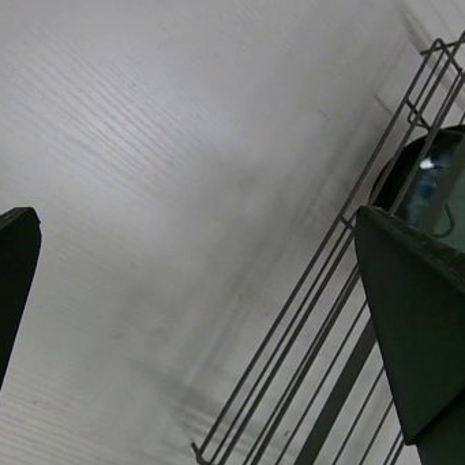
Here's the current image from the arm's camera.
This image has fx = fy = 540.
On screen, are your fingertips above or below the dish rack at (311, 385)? above
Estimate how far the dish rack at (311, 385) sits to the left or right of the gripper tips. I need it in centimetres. right 8.5
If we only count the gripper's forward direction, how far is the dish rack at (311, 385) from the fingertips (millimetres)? 47
